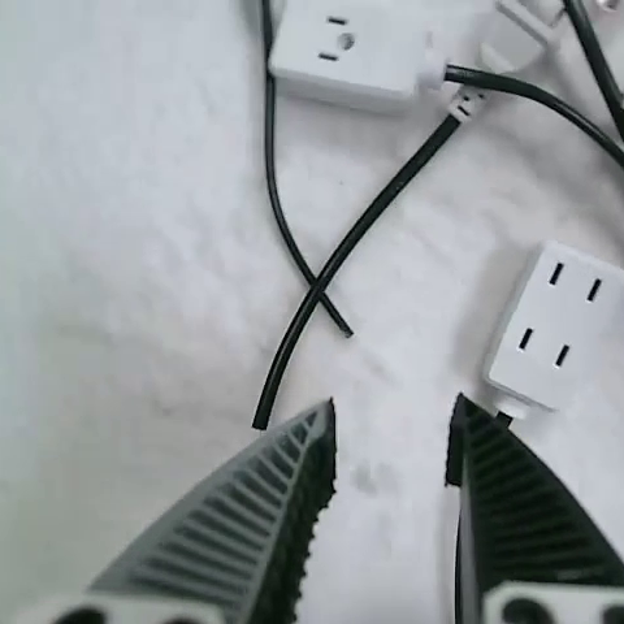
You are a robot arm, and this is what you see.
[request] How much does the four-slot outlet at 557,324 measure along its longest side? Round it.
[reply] Looks like 2 in.
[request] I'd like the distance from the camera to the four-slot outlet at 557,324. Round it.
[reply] Somewhere near 7 in.
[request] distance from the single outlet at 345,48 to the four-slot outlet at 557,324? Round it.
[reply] About 4 in apart.
